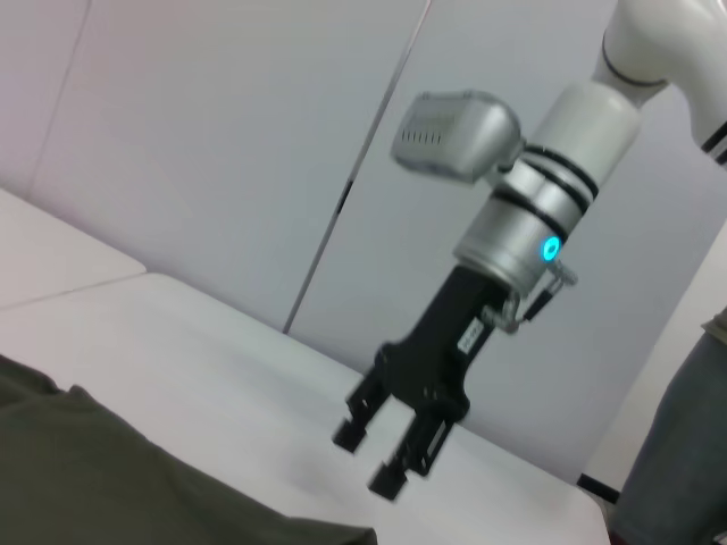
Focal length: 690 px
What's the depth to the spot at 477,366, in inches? 32.0 in from the camera.
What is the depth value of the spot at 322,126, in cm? I'd say 80.7 cm.
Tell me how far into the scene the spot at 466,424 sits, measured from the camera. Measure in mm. Its depth is about 824 mm.
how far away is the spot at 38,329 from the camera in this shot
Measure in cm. Approximately 60.2 cm.
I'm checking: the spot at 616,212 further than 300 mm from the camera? Yes
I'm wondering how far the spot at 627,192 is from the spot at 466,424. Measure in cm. ~32.0 cm
